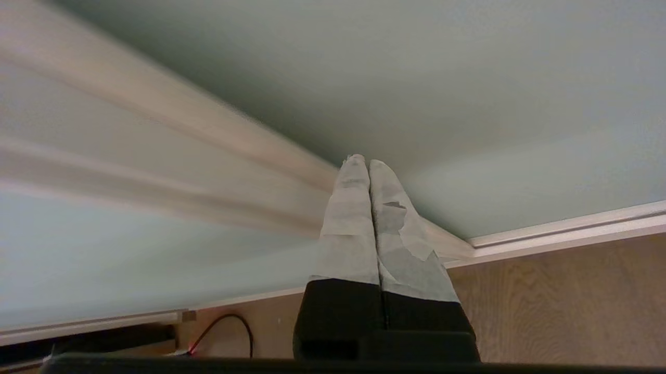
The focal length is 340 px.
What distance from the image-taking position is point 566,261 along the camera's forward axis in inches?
29.69

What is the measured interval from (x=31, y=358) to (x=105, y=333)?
184mm

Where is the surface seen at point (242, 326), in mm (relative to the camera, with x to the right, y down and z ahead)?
(-296, 438, 1052)

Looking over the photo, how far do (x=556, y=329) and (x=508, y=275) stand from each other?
14.2 centimetres

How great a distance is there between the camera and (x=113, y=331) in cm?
104.2

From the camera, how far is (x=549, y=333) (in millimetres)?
735

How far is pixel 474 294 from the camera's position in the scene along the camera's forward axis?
2.667 feet

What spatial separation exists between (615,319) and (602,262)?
4.62 inches

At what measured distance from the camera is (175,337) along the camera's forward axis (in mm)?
1154

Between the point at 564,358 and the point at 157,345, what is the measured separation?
3.815 ft

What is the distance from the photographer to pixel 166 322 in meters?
1.161

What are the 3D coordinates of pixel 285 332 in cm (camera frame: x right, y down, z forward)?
(-14.8, 42.9, 98.7)

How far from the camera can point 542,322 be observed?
744mm

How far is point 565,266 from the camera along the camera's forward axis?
75.2cm
